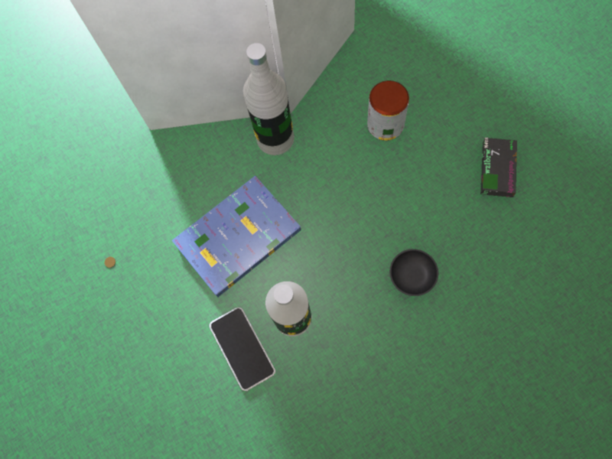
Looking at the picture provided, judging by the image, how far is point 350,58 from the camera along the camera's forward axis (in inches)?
52.57

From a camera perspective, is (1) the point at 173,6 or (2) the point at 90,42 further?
(2) the point at 90,42

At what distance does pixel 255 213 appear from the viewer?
1213 mm

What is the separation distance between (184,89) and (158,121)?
127 millimetres

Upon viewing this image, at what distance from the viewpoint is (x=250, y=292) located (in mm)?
1186

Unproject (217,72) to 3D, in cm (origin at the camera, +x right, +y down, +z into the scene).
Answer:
(-15.8, -28.2, 113.9)

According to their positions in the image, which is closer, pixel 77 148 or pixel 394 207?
pixel 394 207

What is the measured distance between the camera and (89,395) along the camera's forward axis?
1.142m

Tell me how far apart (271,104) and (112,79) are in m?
0.449

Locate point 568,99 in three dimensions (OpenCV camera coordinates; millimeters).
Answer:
(528, -260, 1276)

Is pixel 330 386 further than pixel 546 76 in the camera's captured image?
No

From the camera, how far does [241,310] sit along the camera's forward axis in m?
1.168

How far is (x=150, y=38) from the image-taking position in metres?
1.028

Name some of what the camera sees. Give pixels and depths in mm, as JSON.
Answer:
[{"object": "book", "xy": [236, 236], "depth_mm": 1200}, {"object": "phone", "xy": [242, 349], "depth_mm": 1145}, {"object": "box", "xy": [499, 167], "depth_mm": 1212}, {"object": "bottle", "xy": [268, 104], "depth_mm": 1091}]

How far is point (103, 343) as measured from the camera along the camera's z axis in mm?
1172

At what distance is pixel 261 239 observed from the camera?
47.08 inches

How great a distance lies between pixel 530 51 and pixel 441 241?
0.459m

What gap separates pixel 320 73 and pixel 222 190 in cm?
31.9
